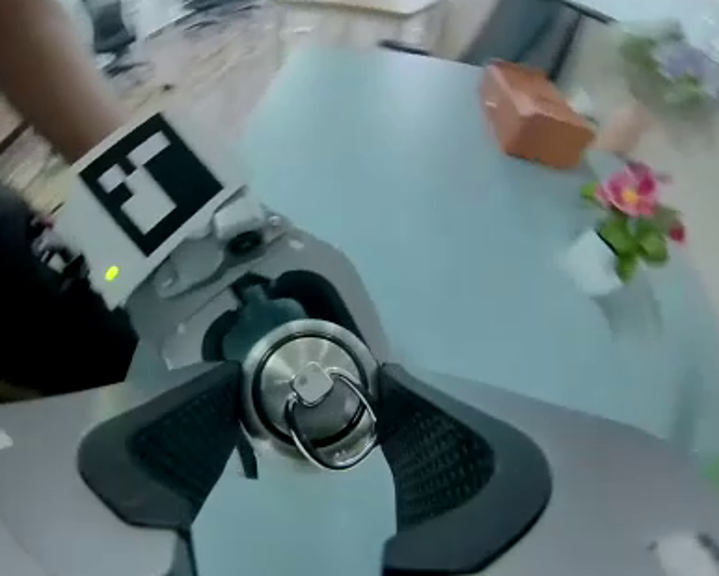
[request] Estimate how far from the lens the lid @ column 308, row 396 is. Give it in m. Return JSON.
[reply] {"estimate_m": 0.092}
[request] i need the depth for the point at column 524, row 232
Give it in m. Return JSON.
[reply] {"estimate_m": 0.339}
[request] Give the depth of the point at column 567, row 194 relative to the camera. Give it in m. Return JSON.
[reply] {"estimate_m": 0.393}
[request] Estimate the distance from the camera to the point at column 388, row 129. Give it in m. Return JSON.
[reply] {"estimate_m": 0.403}
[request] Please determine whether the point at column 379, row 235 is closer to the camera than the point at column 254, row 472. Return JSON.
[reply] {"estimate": false}
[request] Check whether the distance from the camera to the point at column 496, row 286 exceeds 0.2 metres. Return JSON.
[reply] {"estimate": true}
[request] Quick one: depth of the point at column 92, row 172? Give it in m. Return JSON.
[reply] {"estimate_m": 0.078}
